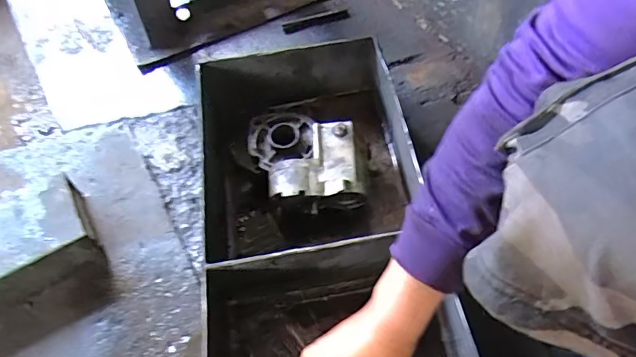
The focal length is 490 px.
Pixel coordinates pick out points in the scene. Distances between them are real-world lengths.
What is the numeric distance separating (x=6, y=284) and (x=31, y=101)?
1630 mm

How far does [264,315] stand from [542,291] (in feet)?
1.396

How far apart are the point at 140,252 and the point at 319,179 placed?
282mm

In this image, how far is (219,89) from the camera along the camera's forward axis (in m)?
0.749

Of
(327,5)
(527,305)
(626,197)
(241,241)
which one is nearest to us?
(626,197)

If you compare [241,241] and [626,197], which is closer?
[626,197]

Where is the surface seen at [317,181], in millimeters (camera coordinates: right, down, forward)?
(0, 4, 647)

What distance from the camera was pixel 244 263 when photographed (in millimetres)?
541

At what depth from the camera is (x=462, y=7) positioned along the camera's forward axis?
0.788 m

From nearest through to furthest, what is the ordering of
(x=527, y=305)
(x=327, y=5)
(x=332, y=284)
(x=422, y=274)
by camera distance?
(x=527, y=305)
(x=422, y=274)
(x=332, y=284)
(x=327, y=5)

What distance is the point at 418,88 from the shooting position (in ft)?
2.694

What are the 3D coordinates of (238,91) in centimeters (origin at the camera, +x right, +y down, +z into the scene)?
(-12.6, -13.6, 76.2)

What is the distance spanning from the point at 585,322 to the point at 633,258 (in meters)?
0.069

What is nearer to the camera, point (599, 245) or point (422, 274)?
point (599, 245)

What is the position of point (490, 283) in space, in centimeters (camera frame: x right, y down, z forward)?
(9.5, 5.8, 26.6)

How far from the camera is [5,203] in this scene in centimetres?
67.8

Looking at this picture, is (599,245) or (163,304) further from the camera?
(163,304)

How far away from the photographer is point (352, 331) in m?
0.431

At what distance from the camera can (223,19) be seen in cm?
95.9

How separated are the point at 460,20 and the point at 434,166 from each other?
1.636ft

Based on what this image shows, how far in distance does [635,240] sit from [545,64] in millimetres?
164

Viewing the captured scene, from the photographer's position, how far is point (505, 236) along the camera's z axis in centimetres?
25.2

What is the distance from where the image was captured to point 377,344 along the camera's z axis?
398mm
